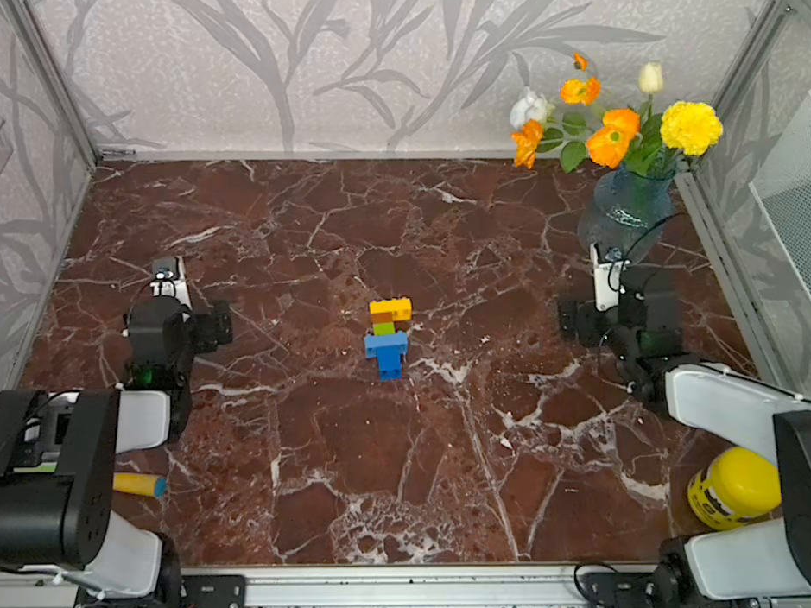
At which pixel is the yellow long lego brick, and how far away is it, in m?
(398, 309), 0.994 m
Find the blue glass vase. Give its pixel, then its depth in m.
(624, 213), 0.994 m
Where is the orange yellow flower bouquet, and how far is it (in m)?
(648, 141), 0.889 m
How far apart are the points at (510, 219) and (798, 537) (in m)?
0.711
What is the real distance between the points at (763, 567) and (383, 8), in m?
0.864
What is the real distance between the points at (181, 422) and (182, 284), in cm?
19.7
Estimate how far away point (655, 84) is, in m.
0.945
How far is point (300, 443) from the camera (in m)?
0.885
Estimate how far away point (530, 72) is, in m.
1.141
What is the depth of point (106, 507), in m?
0.488
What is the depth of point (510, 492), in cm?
84.0
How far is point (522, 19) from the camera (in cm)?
106.1
